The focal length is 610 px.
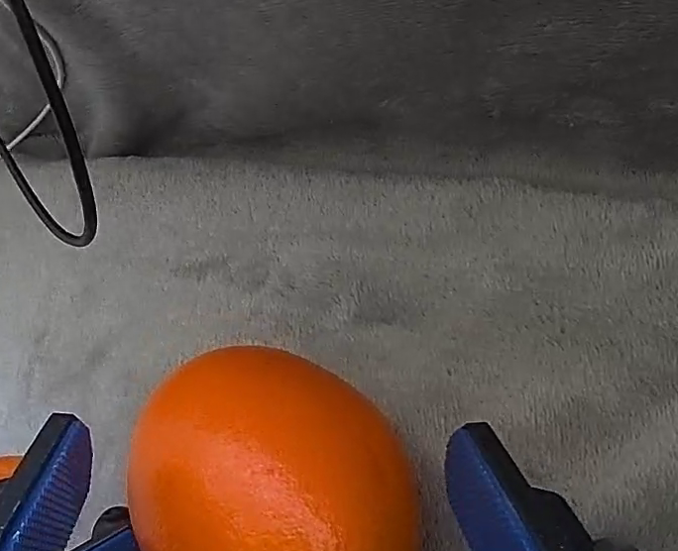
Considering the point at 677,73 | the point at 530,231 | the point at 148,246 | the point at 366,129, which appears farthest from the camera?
the point at 148,246

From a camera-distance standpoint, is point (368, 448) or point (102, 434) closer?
point (368, 448)

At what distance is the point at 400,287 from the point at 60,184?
178 millimetres

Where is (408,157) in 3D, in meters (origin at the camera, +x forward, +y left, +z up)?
(0.192, -0.023, 0.038)

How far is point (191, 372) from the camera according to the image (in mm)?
135

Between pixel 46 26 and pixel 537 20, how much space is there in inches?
6.07

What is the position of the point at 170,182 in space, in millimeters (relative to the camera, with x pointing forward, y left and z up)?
(227, 64, 36)

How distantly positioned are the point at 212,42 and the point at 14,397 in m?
0.174

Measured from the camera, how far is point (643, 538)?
11.6 cm

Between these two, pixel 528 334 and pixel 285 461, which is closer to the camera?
pixel 285 461

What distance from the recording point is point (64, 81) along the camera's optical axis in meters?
0.215

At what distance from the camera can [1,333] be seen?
0.252 metres

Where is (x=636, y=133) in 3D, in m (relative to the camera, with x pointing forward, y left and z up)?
(0.155, -0.085, 0.039)

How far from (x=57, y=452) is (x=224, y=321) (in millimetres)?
100

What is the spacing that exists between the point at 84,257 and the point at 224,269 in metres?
0.077

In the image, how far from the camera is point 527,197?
0.522 ft

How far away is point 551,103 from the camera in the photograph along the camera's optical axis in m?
0.157

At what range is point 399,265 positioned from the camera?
170mm

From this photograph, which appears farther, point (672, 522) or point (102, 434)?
point (102, 434)

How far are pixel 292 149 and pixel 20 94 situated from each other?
131 millimetres

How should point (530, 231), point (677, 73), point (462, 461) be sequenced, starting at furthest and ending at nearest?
point (530, 231), point (677, 73), point (462, 461)

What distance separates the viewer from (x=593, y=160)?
164mm

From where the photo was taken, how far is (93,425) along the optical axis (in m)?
0.207
